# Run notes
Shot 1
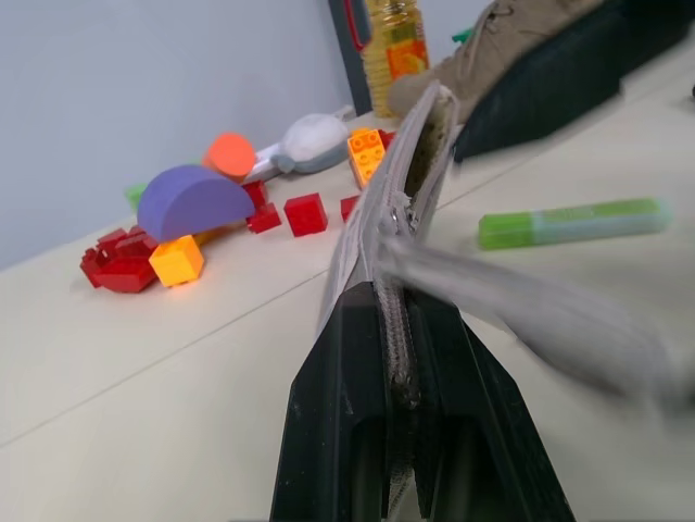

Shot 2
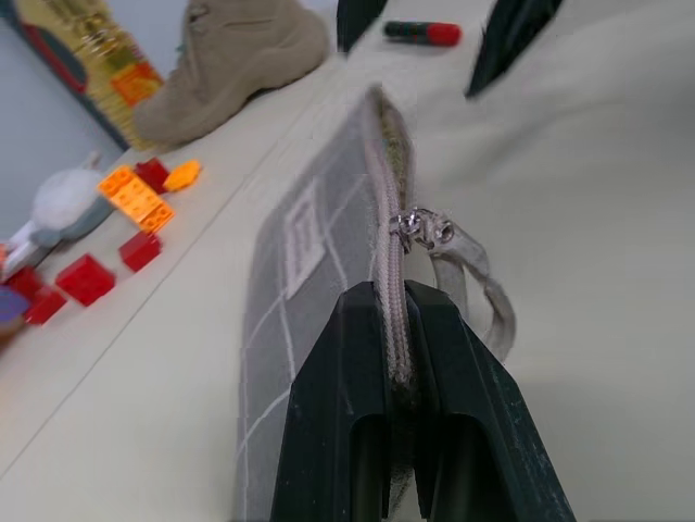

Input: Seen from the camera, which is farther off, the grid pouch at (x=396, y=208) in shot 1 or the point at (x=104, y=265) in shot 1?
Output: The point at (x=104, y=265) in shot 1
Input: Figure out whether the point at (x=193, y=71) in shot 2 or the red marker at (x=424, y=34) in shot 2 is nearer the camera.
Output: The red marker at (x=424, y=34) in shot 2
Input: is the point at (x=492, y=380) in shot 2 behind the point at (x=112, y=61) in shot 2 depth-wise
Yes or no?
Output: No
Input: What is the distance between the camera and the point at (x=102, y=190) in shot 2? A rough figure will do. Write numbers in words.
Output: Thirty-eight centimetres
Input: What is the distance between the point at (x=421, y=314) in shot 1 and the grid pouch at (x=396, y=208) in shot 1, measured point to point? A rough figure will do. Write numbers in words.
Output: Four centimetres
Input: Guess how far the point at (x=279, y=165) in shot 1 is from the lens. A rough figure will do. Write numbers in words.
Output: Fifty-one centimetres
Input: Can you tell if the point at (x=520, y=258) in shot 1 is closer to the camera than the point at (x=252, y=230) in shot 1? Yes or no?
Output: Yes
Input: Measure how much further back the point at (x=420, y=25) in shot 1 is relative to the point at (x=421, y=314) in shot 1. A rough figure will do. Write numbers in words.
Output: Fifty-three centimetres
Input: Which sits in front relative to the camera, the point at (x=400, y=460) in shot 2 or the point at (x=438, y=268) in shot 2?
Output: The point at (x=400, y=460) in shot 2
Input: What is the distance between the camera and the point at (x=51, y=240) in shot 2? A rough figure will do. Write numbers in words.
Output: Forty-five centimetres
